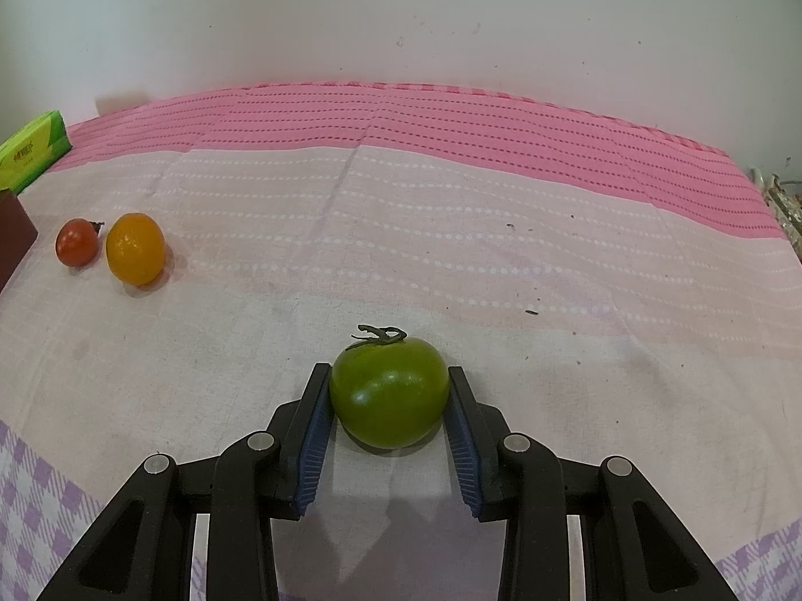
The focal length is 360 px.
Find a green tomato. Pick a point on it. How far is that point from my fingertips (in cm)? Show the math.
Where the fingertips would meet: pixel (388, 381), depth ≈ 12.9 cm
Green tomato: pixel (390, 382), depth ≈ 9.8 cm
Ahead = object depth − fingertip depth = 9.8 − 12.9 = -3.1 cm
Right of the fingertips ≈ 0.0 cm
Down from the fingertips ≈ -0.8 cm
Total distance = √(ahead² + right² + down²) = √((-3.1)² + 0.0² + (-0.8)²) = 3.2 cm
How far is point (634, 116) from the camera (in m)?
0.30
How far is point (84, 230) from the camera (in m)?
0.16
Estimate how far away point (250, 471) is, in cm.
6.6
